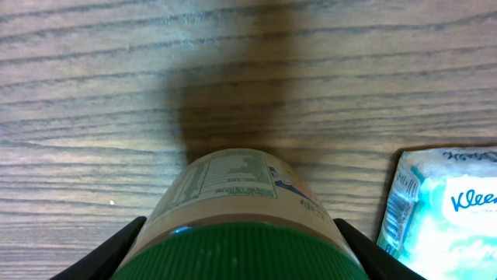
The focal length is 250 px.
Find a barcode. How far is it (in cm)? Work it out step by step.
Position in the image: (397, 205)
Edges: (385, 214), (405, 219)
Size in the image = √((405 - 385)² + (219 - 214)²) = 21 px
True size ≈ 1.1 cm
Distance = focal length · true size / size in the image = 250 · 1.1 / 21 = 13.1 cm
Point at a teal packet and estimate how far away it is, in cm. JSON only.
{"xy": [439, 229], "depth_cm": 10.7}
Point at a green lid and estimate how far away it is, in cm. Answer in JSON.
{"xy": [227, 251], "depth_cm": 5.5}
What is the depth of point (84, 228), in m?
0.143
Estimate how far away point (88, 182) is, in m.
0.127
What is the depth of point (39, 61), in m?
0.098
